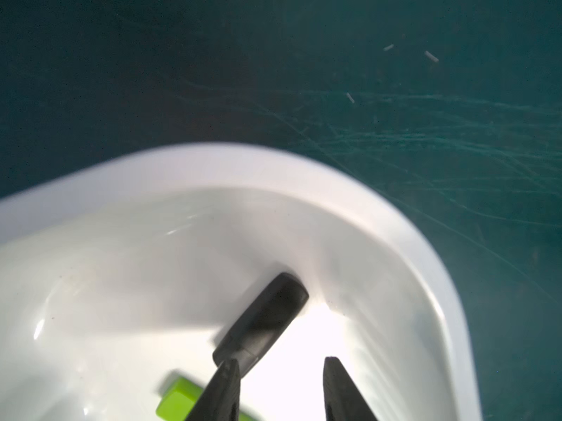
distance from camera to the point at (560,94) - 10 centimetres
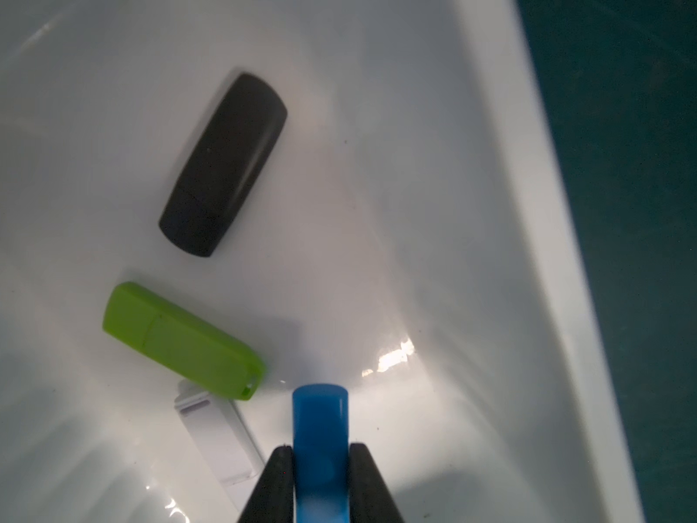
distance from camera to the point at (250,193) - 10 centimetres
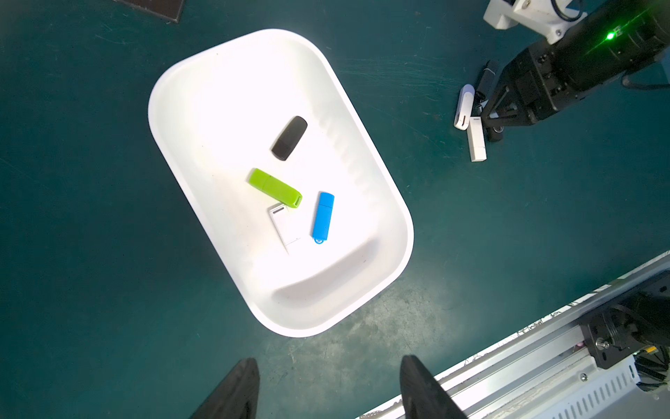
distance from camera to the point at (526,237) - 32 centimetres
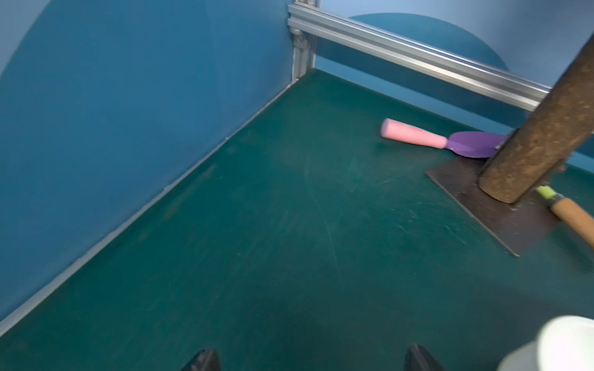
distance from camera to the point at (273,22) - 43 centimetres
